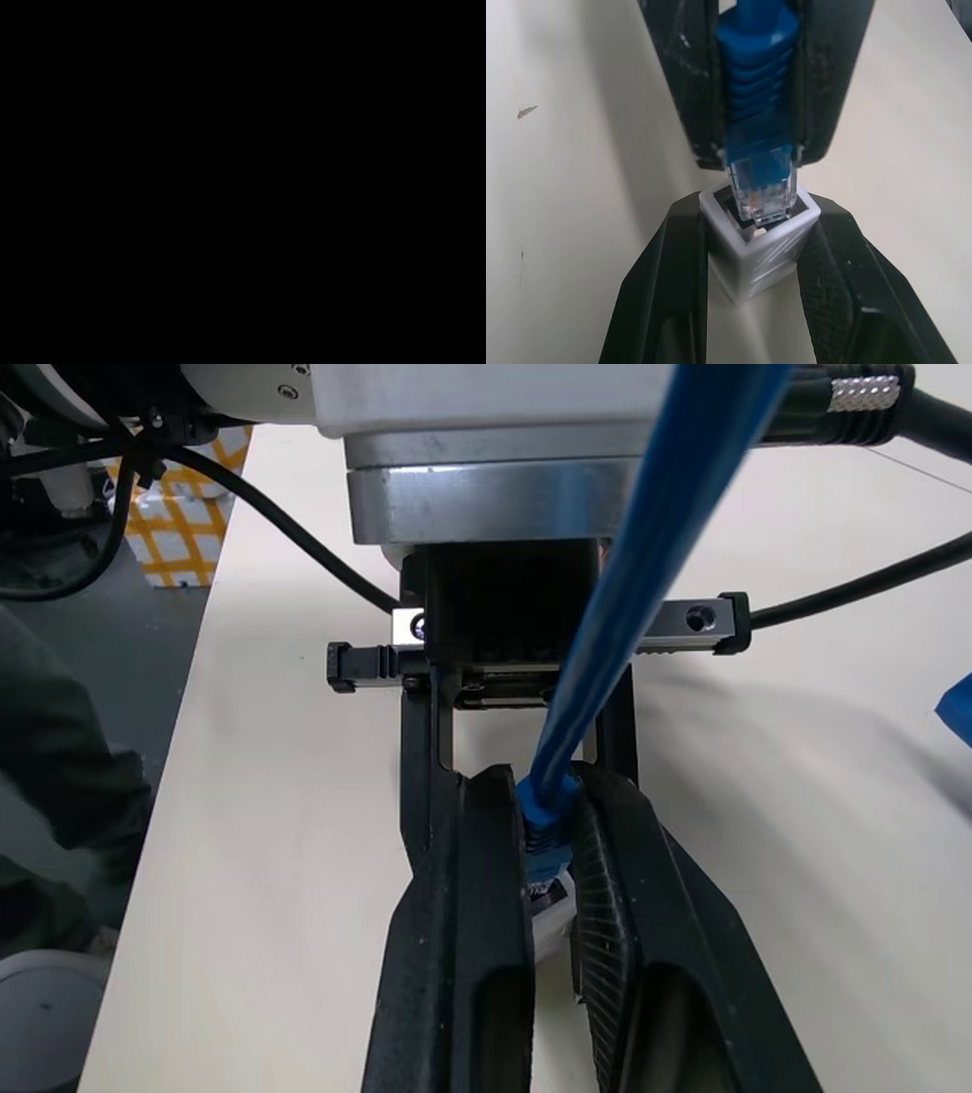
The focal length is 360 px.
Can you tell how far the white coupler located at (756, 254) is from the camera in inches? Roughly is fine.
Around 3 in
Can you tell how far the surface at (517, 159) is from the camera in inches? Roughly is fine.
Around 5 in
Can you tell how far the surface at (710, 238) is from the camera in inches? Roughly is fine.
Around 3 in
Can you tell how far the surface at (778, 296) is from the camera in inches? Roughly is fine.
Around 4 in
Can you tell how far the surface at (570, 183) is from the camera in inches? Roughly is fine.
Around 4 in
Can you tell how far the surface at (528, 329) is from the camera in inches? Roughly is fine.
Around 4 in
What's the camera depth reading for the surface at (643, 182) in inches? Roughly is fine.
Around 5 in
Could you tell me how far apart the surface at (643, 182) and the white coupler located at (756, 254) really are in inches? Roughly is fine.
Around 2 in
